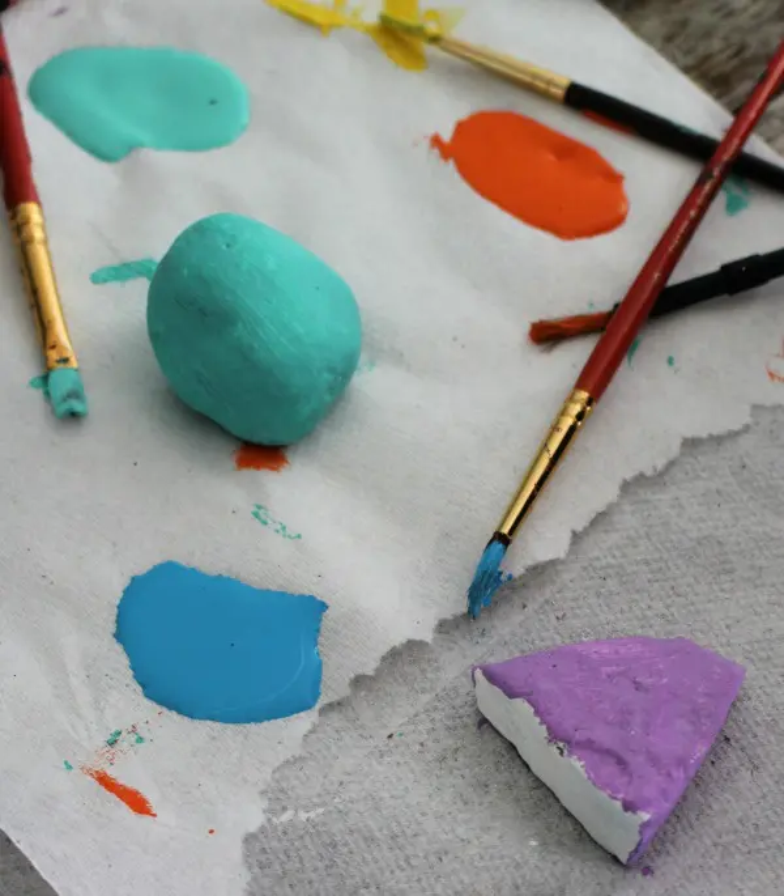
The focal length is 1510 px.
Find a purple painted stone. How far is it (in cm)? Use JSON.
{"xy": [629, 713], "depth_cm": 23.3}
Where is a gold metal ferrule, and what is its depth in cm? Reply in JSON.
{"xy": [42, 285], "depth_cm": 27.4}
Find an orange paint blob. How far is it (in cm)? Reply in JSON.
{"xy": [537, 174], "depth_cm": 29.9}
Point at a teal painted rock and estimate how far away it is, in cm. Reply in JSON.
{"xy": [252, 327], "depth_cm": 25.2}
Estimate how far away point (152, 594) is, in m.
0.250
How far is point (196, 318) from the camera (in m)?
0.255
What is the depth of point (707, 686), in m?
0.239
